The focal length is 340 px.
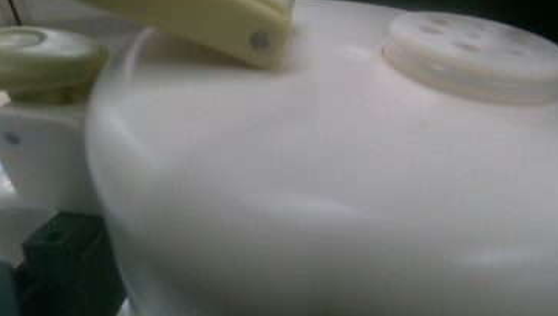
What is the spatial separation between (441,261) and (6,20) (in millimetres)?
1379

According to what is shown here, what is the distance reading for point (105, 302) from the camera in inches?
2.72

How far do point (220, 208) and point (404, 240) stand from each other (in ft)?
0.081

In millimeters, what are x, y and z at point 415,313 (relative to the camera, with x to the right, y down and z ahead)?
(18, 20, 43)

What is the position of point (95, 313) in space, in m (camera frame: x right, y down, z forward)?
(-0.037, 0.031, 0.066)

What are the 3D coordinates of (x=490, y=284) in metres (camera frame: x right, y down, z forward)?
(0.027, 0.016, 0.042)

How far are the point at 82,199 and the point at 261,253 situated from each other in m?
0.049

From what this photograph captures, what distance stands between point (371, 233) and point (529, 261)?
2.0cm

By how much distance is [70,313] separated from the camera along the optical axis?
6.3cm

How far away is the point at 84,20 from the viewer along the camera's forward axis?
1.159 metres

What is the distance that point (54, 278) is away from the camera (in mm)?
62

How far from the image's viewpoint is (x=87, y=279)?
0.208ft

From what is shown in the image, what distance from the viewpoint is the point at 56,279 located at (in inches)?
2.43

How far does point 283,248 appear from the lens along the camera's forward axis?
0.044m

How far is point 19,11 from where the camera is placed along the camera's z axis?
1035mm

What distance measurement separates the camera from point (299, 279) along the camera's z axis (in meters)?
0.044
